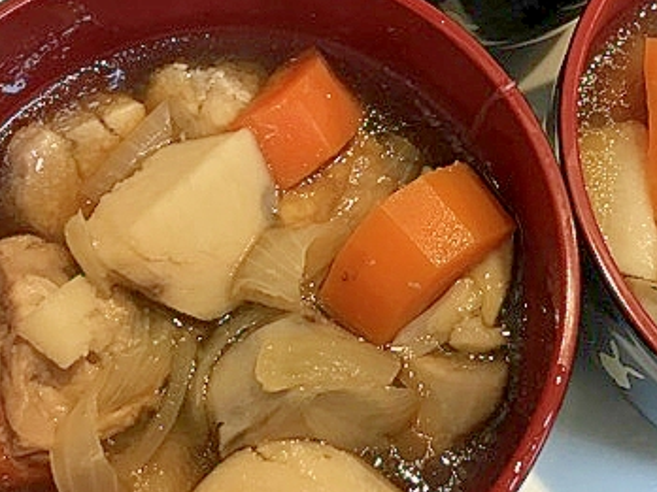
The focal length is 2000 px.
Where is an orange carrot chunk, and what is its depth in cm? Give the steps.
Position in the image: (412, 251)
Edges: (335, 319), (486, 185)
Apparent size = sqrt((486 - 335)**2 + (319 - 185)**2) = 202 px
Actual size ~ 3.3 cm
Distance from the camera = focal length * actual size / apparent size = 2000 * 3.3 / 202 = 32.7 cm
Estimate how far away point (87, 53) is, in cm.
34.7
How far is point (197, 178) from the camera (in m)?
0.322
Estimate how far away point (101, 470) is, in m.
0.308
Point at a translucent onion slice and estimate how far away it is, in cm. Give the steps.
Position in the image: (165, 408)
Edges: (131, 472), (195, 336)
Apparent size = sqrt((195 - 131)**2 + (472 - 336)**2) = 150 px
Actual size ~ 2.4 cm
Distance from the camera = focal length * actual size / apparent size = 2000 * 2.4 / 150 = 32.0 cm
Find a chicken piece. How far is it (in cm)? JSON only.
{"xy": [85, 327], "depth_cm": 31.5}
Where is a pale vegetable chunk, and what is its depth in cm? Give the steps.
Position in the image: (187, 221)
Edges: (127, 281), (257, 146)
Apparent size = sqrt((257 - 127)**2 + (281 - 146)**2) = 187 px
Actual size ~ 3.0 cm
Distance from the camera = focal length * actual size / apparent size = 2000 * 3.0 / 187 = 32.1 cm
